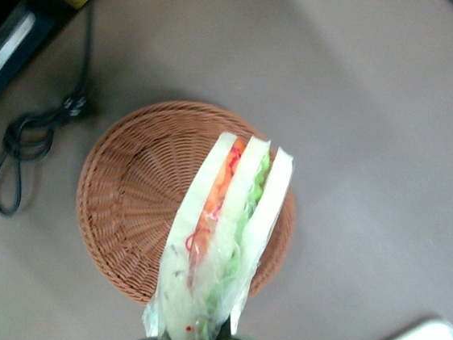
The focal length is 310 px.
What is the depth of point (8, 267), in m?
0.50
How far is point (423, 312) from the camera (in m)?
0.49
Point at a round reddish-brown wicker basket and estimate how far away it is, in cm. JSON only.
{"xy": [141, 167], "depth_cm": 45.4}
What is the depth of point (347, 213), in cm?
46.8
